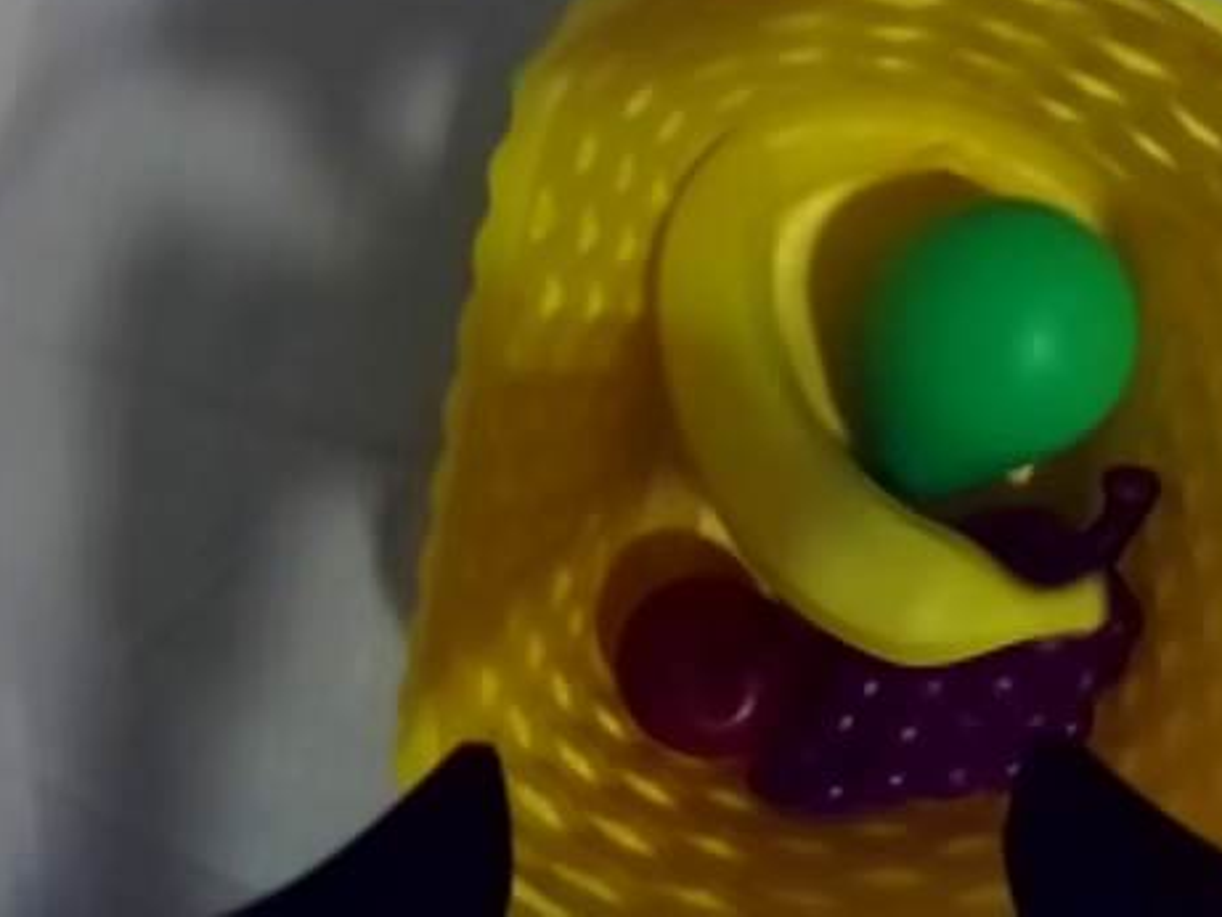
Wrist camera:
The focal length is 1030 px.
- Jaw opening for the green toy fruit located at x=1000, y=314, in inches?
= 2.7
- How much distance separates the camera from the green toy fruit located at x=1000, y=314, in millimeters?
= 226
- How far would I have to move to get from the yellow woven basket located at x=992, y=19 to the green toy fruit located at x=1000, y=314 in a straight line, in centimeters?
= 6.6
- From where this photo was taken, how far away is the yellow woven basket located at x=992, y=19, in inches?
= 8.0
